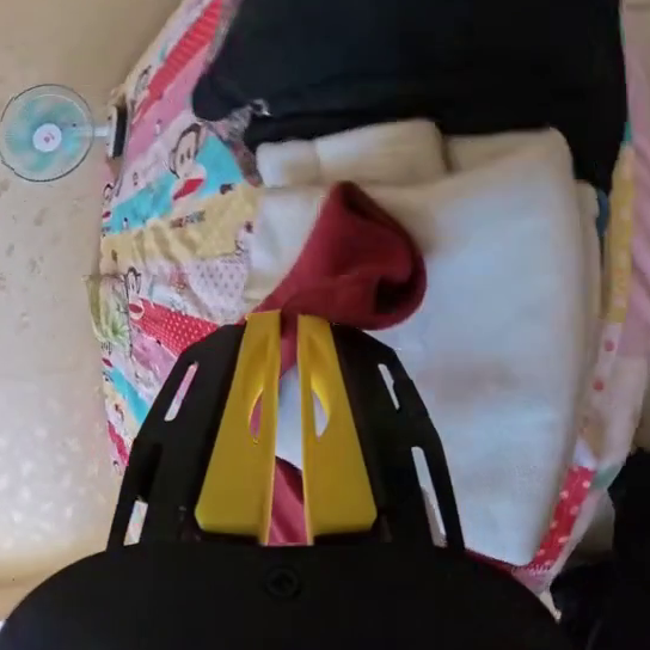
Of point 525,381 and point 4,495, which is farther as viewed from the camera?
point 4,495

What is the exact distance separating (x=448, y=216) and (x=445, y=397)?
0.088 metres

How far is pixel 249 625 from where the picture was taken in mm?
37

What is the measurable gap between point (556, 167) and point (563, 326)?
2.52 inches

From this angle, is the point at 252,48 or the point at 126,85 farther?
the point at 126,85

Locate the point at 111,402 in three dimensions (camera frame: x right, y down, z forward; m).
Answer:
(-0.858, 0.317, 1.156)

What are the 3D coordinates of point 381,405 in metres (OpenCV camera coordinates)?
(0.015, 0.021, 0.085)

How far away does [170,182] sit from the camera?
595 millimetres

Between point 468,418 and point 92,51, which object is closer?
point 468,418

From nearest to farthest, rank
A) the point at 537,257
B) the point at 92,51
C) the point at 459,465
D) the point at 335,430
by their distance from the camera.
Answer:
the point at 335,430 < the point at 537,257 < the point at 459,465 < the point at 92,51

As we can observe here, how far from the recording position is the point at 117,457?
3.884 ft

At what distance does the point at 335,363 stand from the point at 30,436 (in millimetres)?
1603

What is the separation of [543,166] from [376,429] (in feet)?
0.409

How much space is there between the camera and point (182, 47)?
0.527m

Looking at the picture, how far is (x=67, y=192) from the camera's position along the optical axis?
97.3 centimetres

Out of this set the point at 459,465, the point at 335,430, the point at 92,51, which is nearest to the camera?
the point at 335,430

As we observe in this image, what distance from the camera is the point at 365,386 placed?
9.0cm

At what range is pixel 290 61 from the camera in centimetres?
18.8

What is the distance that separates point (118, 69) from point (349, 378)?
60.43 inches

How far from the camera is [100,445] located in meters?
1.255

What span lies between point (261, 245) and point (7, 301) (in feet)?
4.224

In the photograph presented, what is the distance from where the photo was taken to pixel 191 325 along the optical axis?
1.796ft

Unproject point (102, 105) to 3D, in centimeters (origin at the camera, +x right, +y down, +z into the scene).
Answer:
(-82.9, -85.6, 93.4)
